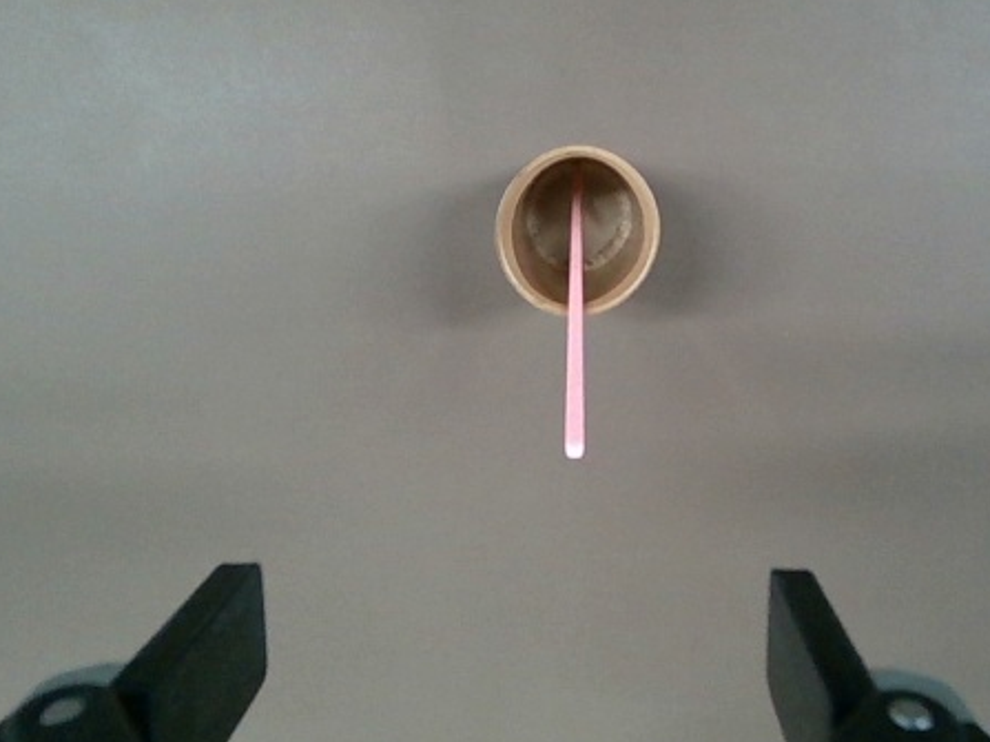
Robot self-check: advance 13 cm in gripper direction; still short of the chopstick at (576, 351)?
Yes

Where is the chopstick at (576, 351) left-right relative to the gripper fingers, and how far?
Right: 1.1 cm

